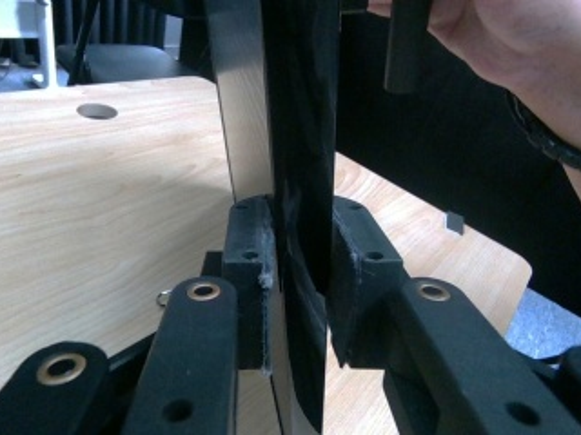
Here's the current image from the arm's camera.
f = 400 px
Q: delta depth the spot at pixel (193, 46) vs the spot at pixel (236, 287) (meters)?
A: 1.198
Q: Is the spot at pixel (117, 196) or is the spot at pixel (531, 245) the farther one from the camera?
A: spot at pixel (531, 245)
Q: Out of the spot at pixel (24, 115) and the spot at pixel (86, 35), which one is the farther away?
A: spot at pixel (86, 35)
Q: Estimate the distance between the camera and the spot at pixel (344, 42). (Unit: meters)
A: 1.336
